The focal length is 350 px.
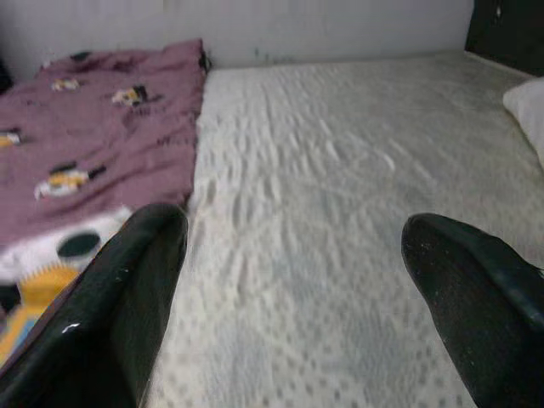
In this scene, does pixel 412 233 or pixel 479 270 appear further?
pixel 412 233

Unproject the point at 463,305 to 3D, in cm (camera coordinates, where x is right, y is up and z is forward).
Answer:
(4.1, -2.2, 7.5)

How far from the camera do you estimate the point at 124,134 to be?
0.839m

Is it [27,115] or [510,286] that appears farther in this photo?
[27,115]

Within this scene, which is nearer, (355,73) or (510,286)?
(510,286)

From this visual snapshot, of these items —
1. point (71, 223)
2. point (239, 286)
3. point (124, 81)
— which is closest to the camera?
point (239, 286)

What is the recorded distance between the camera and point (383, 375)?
1.117ft

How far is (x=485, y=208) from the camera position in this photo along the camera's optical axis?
55.5 cm

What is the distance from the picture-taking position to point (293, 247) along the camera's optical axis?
502mm

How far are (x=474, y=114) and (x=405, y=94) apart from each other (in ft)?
0.713

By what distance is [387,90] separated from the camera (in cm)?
107.9

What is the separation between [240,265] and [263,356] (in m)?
0.141

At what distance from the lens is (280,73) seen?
1.305m

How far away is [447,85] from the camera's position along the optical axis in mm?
1090

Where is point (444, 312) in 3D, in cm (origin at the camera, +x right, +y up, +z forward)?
(4.1, -2.6, 8.3)

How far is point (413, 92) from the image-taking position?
1052mm

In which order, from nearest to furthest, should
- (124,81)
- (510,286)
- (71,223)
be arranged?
(510,286) → (71,223) → (124,81)

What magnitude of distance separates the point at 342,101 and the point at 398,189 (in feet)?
1.582

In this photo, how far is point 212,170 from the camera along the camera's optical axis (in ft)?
2.309

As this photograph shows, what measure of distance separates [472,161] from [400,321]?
1.464ft

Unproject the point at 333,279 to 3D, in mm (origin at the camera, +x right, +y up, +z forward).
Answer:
(76, -96, 448)

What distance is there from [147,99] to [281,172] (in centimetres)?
61.2

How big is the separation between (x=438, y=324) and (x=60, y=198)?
27.21 inches
